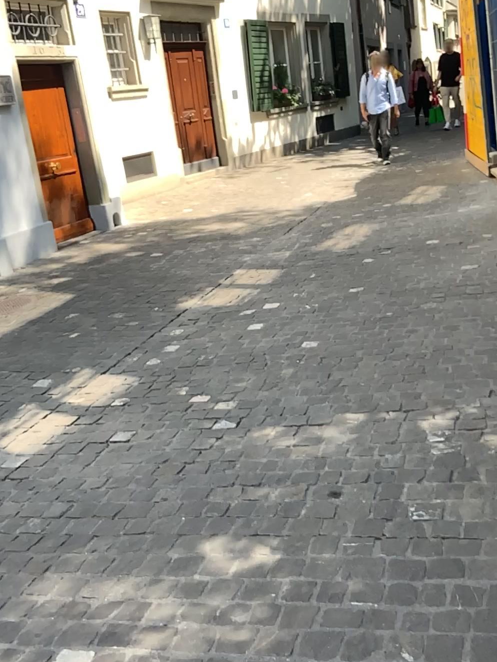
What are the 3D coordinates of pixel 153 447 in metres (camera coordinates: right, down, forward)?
(-0.40, 0.49, 3.41)

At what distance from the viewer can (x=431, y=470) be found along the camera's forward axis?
2.76 metres

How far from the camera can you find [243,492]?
2871 mm

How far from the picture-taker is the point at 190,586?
236 cm

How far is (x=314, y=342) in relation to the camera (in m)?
4.39

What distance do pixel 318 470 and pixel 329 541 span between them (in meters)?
0.49

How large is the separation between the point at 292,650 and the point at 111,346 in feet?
10.4

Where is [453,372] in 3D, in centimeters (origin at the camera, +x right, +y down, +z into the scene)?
(93, 19, 361)

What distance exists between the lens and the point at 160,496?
2.96 metres

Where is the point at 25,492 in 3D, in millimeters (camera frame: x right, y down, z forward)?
(-867, 631, 3190)

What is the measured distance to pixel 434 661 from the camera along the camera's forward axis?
187cm

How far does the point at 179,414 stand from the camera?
3.73 metres

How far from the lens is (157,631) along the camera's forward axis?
7.16ft

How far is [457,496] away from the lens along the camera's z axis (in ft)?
8.41
